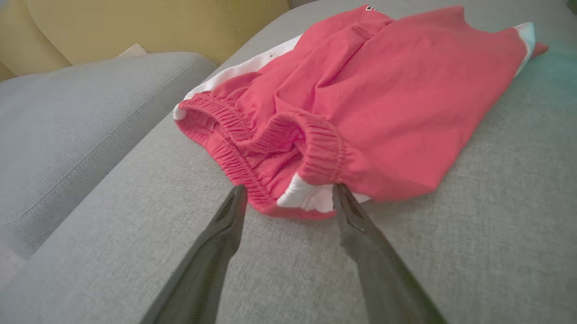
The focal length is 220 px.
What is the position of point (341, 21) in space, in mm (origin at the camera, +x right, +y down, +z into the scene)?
(50, -141, 202)

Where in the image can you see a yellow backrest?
(135, 23)

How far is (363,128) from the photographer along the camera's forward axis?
0.462 ft

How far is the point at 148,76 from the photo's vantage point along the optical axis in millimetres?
487

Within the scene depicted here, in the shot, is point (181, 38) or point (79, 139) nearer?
point (79, 139)

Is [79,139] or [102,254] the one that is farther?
[79,139]

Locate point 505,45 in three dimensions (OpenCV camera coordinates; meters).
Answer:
(0.166, -0.097, 0.158)

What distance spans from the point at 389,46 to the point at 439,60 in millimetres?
37

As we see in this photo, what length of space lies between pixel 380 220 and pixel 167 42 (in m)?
0.78

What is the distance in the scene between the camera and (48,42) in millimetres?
979

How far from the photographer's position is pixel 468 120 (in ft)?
0.45

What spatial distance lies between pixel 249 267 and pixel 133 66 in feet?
2.22

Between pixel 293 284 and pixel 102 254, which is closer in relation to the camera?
pixel 293 284

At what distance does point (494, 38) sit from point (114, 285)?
1.096ft

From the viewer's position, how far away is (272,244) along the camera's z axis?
12.6 cm

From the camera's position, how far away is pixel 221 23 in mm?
532

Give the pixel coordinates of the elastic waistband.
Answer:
[324, 153]

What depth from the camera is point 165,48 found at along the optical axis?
2.171 ft

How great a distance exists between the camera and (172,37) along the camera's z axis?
0.61m
